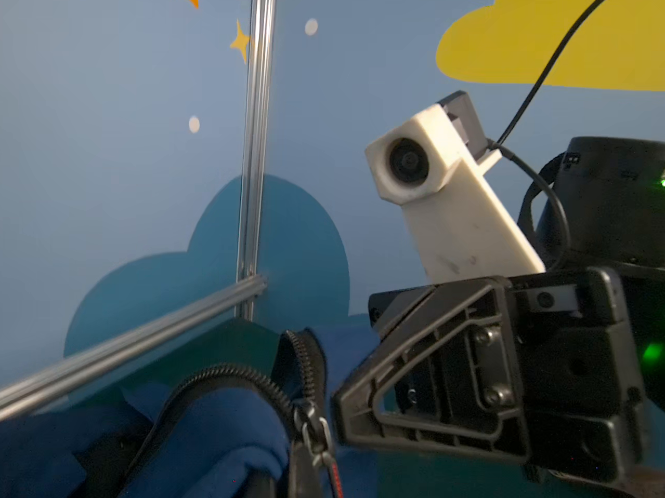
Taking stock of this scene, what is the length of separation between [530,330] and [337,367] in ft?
0.278

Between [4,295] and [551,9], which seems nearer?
[4,295]

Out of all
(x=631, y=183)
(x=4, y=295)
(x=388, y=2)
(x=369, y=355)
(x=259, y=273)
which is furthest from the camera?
(x=259, y=273)

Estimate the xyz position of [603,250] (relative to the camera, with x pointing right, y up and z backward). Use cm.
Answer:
(13.5, -0.1, -20.3)

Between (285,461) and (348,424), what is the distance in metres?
0.042

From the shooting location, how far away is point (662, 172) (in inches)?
7.51

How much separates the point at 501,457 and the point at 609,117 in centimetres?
53.0

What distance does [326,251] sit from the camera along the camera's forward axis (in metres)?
0.713

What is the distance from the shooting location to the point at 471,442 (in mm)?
142

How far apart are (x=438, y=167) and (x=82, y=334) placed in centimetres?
52.5

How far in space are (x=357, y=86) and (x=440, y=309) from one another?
0.555 metres

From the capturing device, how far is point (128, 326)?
20.59 inches

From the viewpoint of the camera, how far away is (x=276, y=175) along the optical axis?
28.29 inches

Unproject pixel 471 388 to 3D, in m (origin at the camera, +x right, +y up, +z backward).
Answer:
(0.052, -0.051, -0.145)

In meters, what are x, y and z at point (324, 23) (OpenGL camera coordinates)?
(-0.021, 0.364, -0.622)

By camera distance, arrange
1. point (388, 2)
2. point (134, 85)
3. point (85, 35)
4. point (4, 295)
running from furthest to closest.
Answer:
point (388, 2) → point (134, 85) → point (85, 35) → point (4, 295)

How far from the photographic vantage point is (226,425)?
8.3 cm

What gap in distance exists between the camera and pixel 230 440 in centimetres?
8.0

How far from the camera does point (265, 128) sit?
694 millimetres

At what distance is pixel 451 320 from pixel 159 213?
51.5 centimetres

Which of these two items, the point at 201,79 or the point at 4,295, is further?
the point at 201,79

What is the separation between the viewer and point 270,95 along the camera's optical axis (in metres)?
0.684
